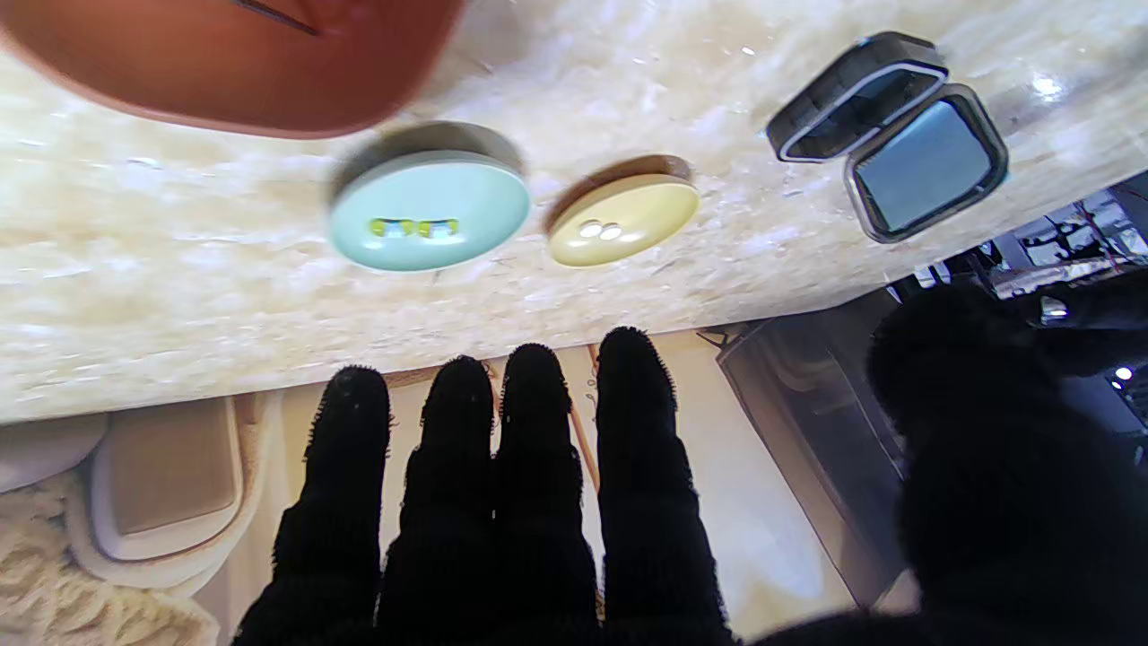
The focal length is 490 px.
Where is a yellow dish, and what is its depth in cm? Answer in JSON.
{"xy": [635, 227], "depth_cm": 32.9}
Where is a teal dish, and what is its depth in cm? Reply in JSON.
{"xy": [436, 207], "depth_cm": 25.6}
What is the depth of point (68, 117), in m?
0.156
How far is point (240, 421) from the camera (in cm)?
45.8
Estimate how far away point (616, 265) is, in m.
0.427
